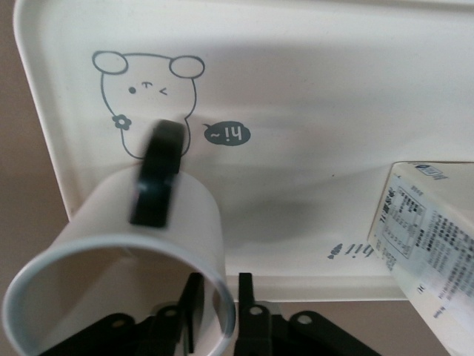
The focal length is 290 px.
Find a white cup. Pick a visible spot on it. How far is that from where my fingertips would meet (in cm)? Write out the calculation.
Where the fingertips would meet: pixel (221, 289), depth ≈ 16.4 cm
White cup: pixel (106, 266), depth ≈ 19.3 cm
Forward = object depth − fingertip depth = 19.3 − 16.4 = 2.9 cm
Right of the fingertips ≈ -8.0 cm
Down from the fingertips ≈ -0.5 cm
Distance = √(forward² + right² + down²) = √(2.9² + (-8.0)² + (-0.5)²) = 8.5 cm
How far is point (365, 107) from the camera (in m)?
0.172
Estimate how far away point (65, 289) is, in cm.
15.7
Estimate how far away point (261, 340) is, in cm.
9.2
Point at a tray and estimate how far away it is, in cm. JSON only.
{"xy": [300, 98], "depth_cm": 16.8}
